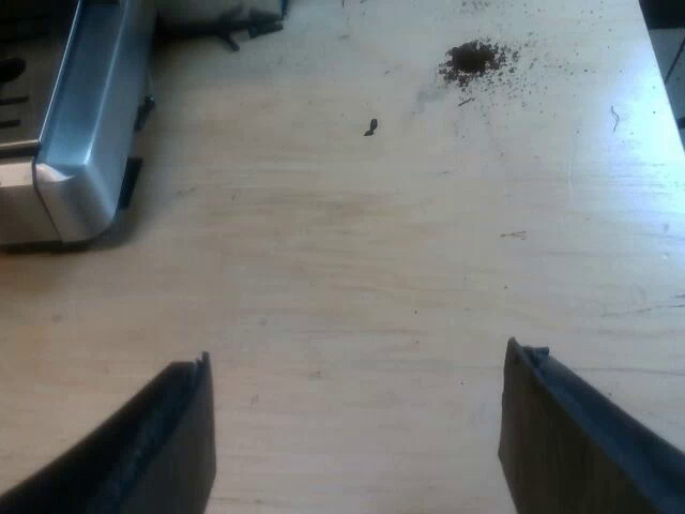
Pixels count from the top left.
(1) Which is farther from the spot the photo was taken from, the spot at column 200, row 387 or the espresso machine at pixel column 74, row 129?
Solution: It would be the espresso machine at pixel column 74, row 129.
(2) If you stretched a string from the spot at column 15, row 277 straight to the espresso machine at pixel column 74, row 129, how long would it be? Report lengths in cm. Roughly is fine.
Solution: Just about 9 cm.
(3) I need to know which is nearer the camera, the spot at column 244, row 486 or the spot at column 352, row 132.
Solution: That would be the spot at column 244, row 486.
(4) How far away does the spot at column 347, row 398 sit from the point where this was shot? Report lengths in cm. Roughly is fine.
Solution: Depth: 30 cm.
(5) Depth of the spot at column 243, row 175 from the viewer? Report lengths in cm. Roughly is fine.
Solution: Roughly 38 cm.
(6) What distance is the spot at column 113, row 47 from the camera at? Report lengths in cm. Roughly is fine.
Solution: The spot at column 113, row 47 sits about 36 cm away.
